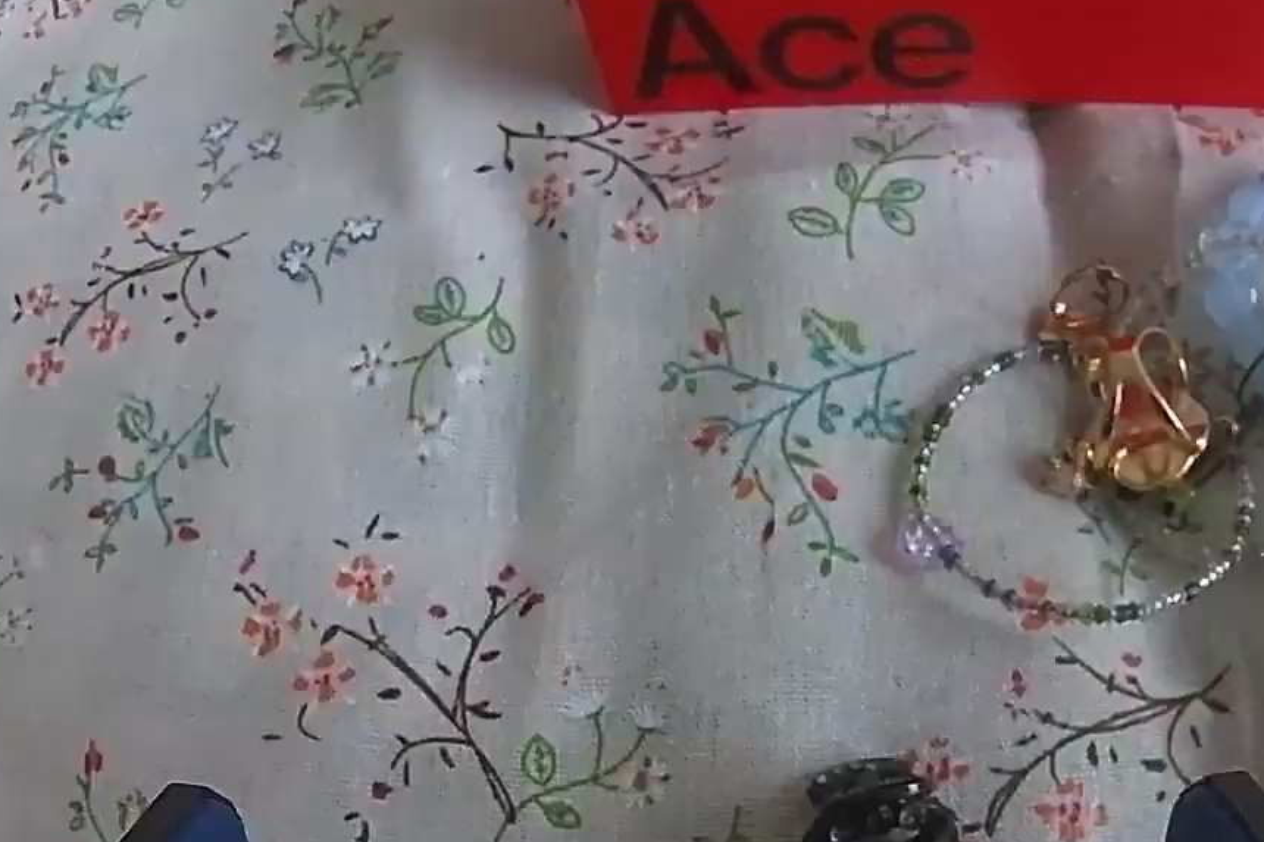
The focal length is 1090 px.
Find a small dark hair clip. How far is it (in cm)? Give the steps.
Location: (884, 838)
Opposite edges: (806, 836), (959, 830)
Apparent size = sqrt((959 - 806)^2 + (836 - 830)^2) = 153 px
Actual size: about 2.3 cm
Distance = focal length * actual size / apparent size = 1090 * 2.3 / 153 = 16.4 cm
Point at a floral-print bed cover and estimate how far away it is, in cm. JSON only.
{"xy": [158, 340], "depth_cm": 21.5}
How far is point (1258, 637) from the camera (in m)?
0.17
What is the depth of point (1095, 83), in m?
0.21
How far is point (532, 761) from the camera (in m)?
0.17
